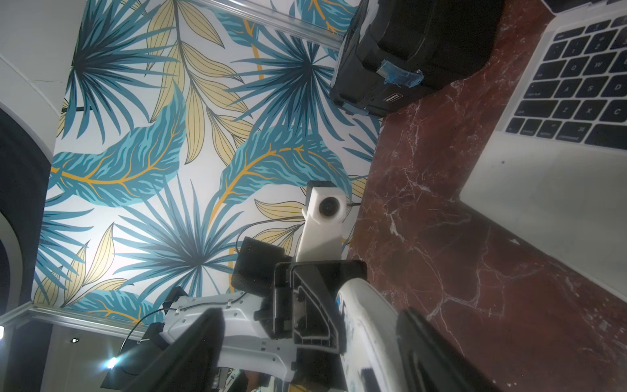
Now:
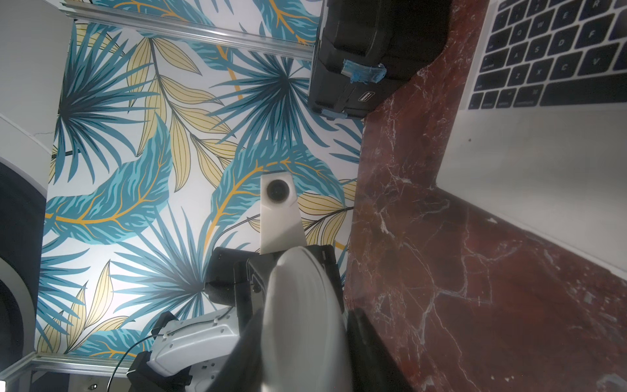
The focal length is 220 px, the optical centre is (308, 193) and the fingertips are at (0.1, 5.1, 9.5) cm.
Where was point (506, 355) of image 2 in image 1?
[511, 363]
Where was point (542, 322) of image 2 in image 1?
[553, 340]
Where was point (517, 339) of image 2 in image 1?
[524, 351]
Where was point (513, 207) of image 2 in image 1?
[540, 234]
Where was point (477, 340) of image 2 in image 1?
[482, 347]
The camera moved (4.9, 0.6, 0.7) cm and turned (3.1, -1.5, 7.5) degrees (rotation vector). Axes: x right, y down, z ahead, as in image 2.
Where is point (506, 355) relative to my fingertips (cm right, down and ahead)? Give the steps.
In image 1: (511, 363)
Lens distortion: small
Corrected for the turn = (511, 363) rotated by (-3.1, 1.5, -7.5) degrees = (554, 357)
Disparity in x = 554 - 506 = 48 px
Pixels from centre = 554 - 308 = 246 px
Depth = (focal length * move right - pixels from centre * move ahead) / disparity = (220 * 4.9 - 246 * 0.7) / 48 = (1078 - 172.2) / 48 = 905.8 / 48 = 18.9 cm
Right of the camera ~ 17.0 cm
Down from the camera ~ 13.0 cm
Offset = (right, down, depth) - fingertips = (17.0, 13.0, 18.9) - (0.1, 5.1, 9.5) = (16.9, 7.9, 9.4) cm
Between the fingers? no
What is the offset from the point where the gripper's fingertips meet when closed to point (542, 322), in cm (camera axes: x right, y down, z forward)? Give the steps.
In image 1: (553, 340)
Lens distortion: small
Corrected for the turn = (553, 340) rotated by (-3.1, 1.5, -7.5) degrees = (595, 326)
Disparity in x = 595 - 542 = 53 px
Pixels from centre = 595 - 308 = 287 px
Depth = (focal length * move right - pixels from centre * move ahead) / disparity = (220 * 4.9 - 287 * 0.7) / 53 = (1078 - 200.9) / 53 = 877.1 / 53 = 16.5 cm
Right of the camera ~ 17.6 cm
Down from the camera ~ 9.1 cm
Offset = (right, down, depth) - fingertips = (17.6, 9.1, 16.5) - (0.1, 5.1, 9.5) = (17.5, 4.0, 7.0) cm
Between the fingers? no
